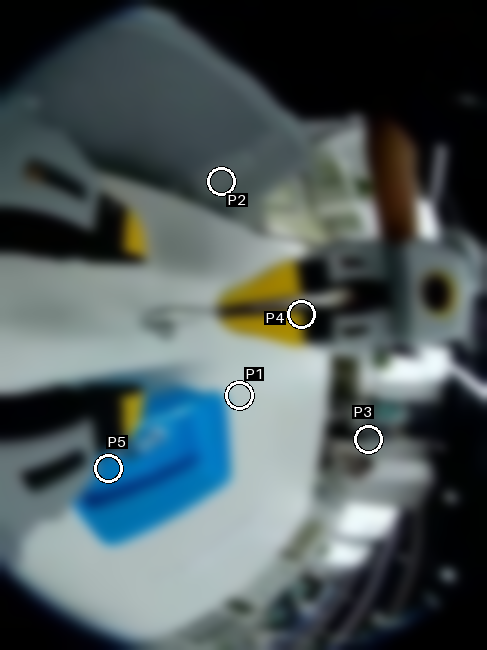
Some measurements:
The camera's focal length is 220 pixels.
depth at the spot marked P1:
305 millimeters
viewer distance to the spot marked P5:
144 millimeters
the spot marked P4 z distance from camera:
119 millimeters
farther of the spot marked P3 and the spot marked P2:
the spot marked P3
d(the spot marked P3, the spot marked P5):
2299 millimeters
